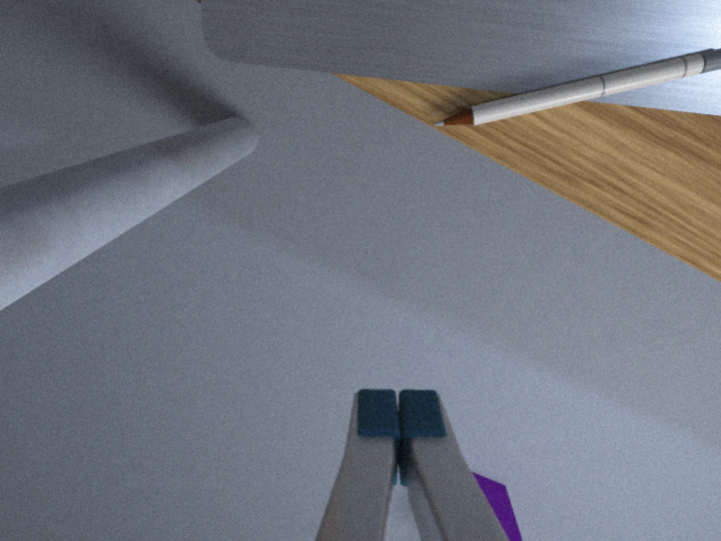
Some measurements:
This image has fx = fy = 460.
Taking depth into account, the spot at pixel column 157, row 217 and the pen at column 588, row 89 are 1.16 meters apart.
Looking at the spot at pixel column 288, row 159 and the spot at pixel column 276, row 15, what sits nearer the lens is the spot at pixel column 276, row 15.
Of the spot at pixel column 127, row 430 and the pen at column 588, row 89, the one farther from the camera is the spot at pixel column 127, row 430.
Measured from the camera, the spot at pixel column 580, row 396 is 1.36 meters away.
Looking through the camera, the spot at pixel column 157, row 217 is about 1.18 meters away.
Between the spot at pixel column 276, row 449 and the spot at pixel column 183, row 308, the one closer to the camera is the spot at pixel column 183, row 308.
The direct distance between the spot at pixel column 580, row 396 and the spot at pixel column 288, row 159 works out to 1.08 meters.
